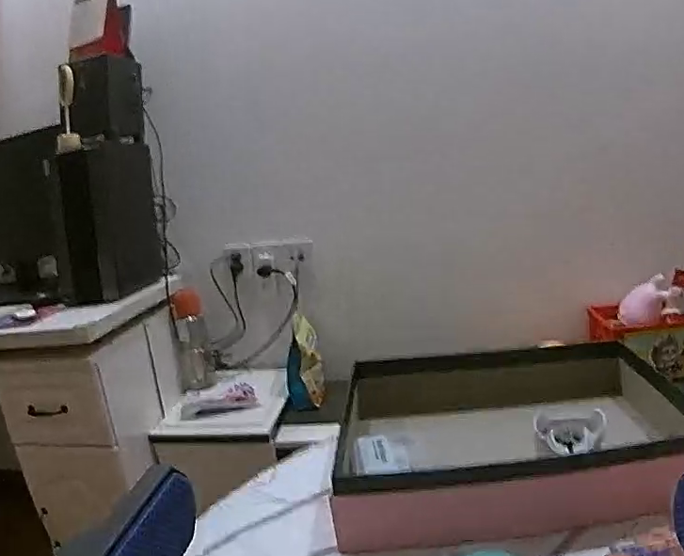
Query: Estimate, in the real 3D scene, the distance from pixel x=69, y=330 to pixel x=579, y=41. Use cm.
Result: 140 centimeters
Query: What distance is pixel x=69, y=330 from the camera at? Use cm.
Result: 105 centimeters
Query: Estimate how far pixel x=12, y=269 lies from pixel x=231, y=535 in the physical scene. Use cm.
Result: 151 centimeters
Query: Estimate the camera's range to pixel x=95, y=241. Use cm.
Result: 123 centimeters
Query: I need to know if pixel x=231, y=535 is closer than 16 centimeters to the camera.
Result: no
